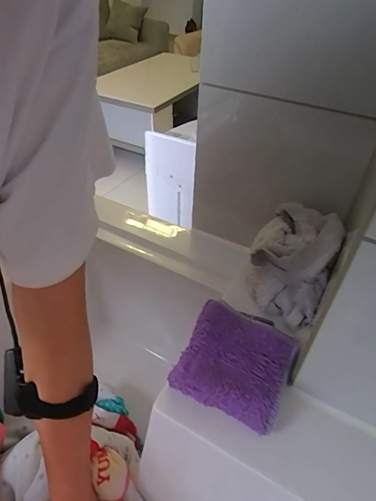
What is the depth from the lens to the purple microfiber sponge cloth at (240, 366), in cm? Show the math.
Edges: (190, 337), (285, 385)
True size across the view ≈ 9.8 cm
Apparent size = √((285 − 190)² + (385 − 337)²) = 106 px
Focal length ≈ 340 px
Distance = focal length × true size ÷ apparent size = 340 × 9.8 ÷ 106 = 31.4 cm
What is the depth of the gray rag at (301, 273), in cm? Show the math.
Edges: (333, 213), (290, 329)
True size across the view ≈ 13.5 cm
Apparent size = √((333 − 290)² + (329 − 213)²) = 124 px
Distance = focal length × true size ÷ apparent size = 340 × 13.5 ÷ 124 = 37.0 cm
